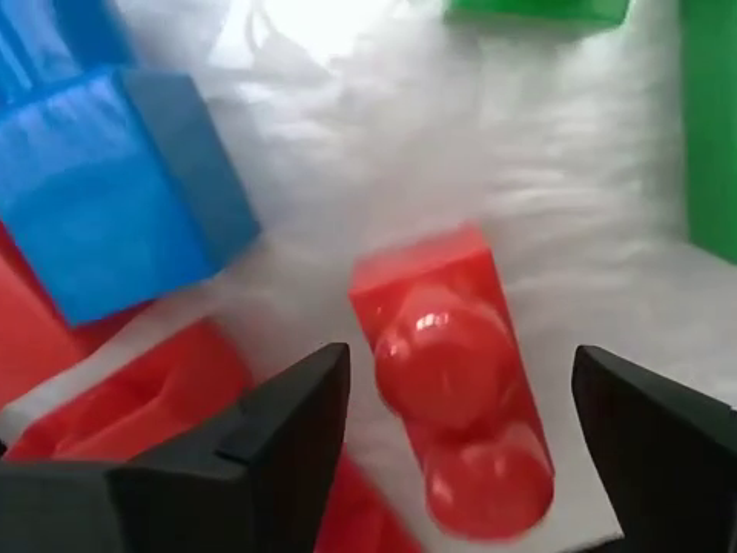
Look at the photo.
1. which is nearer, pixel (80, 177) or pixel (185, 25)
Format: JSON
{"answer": "pixel (80, 177)"}
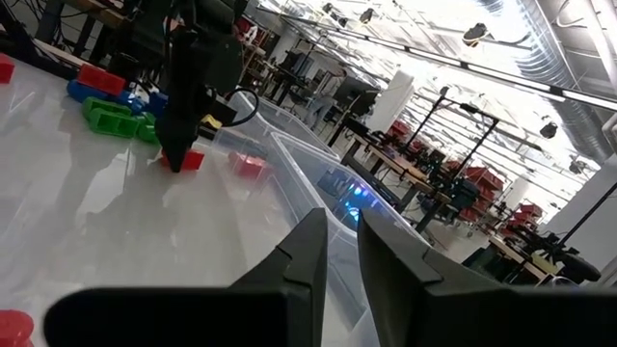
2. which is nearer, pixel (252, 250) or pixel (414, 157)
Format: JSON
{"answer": "pixel (252, 250)"}
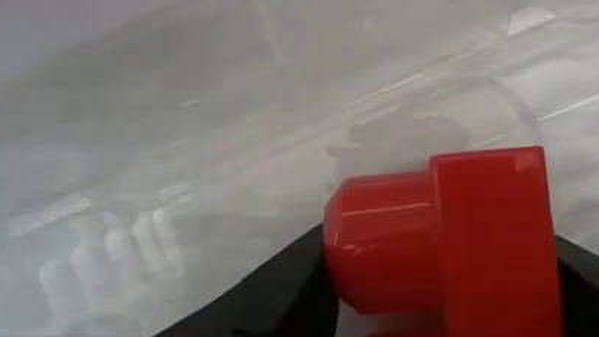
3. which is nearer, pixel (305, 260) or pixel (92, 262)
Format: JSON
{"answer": "pixel (305, 260)"}
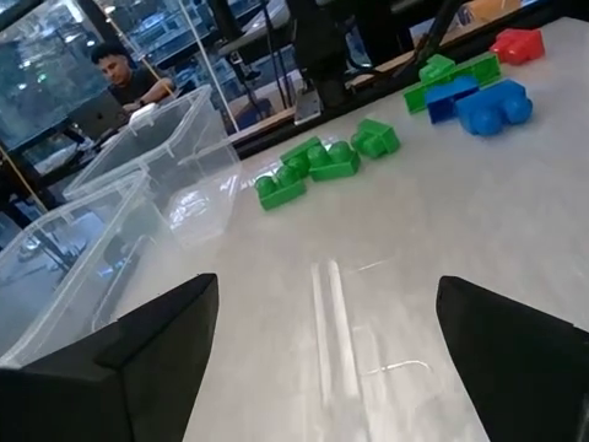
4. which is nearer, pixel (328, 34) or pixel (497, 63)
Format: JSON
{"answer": "pixel (497, 63)"}
